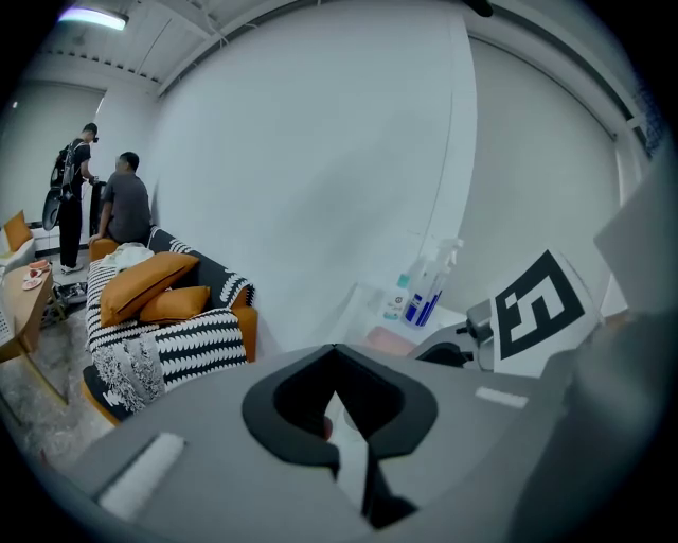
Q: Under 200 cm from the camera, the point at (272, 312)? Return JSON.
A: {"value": true}
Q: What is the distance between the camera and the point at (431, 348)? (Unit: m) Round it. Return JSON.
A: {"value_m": 0.14}
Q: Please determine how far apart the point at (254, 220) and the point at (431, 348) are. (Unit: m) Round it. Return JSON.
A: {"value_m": 0.70}
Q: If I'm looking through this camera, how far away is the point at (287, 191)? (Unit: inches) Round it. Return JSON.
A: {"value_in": 22}
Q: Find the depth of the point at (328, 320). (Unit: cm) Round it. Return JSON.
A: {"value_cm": 58}
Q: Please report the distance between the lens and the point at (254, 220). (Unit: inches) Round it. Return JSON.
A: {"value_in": 24}
